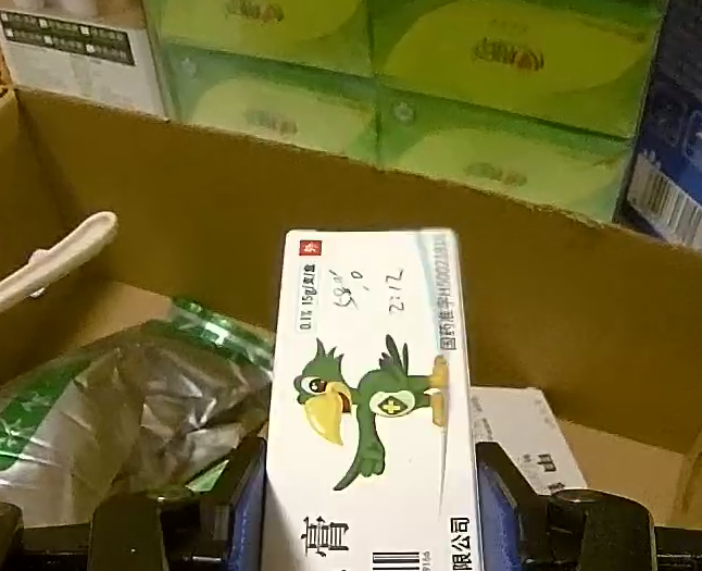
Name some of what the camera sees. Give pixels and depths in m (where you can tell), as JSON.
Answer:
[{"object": "silver-green pouch", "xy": [112, 406], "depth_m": 0.294}, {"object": "spoon", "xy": [25, 275]}, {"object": "white ointment carton", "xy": [373, 438], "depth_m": 0.131}]

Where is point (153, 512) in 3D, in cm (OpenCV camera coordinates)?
(-2.3, 2.7, 9.2)

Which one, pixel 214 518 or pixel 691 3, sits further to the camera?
pixel 691 3

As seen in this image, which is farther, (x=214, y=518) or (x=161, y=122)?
(x=161, y=122)

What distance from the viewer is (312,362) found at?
141 mm

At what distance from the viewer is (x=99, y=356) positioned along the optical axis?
30.9 centimetres

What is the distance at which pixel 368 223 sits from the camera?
311 millimetres

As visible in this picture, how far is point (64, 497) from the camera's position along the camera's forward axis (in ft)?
0.849

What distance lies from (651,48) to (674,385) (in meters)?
0.141

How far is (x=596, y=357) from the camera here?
12.45 inches

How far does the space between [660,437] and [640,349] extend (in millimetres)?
62

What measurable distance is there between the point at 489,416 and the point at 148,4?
0.904ft

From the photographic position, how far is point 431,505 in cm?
12.3

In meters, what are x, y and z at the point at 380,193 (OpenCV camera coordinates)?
(0.011, -0.034, 0.295)

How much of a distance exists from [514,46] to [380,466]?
0.265m

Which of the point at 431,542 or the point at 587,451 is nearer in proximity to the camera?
the point at 431,542

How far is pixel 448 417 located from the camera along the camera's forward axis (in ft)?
0.437

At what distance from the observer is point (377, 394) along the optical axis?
0.448ft
